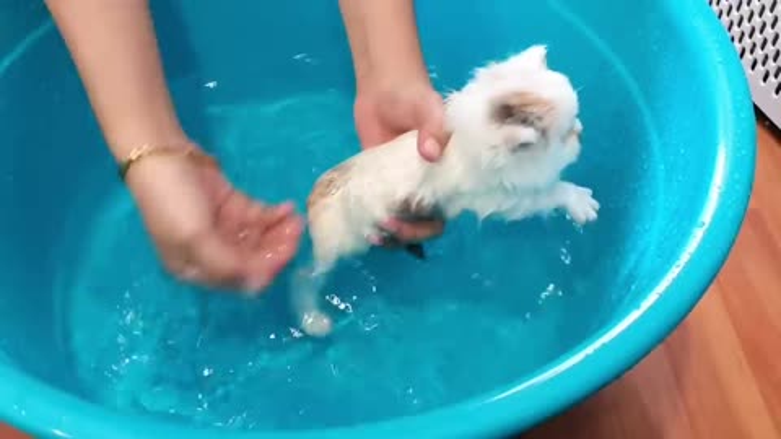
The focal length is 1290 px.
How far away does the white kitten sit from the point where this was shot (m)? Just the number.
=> 0.790
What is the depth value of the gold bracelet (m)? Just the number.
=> 0.820
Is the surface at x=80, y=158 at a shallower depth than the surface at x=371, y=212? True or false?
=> false
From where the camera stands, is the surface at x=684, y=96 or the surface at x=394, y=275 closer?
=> surface at x=684, y=96
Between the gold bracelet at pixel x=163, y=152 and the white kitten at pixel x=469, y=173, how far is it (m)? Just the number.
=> 0.196
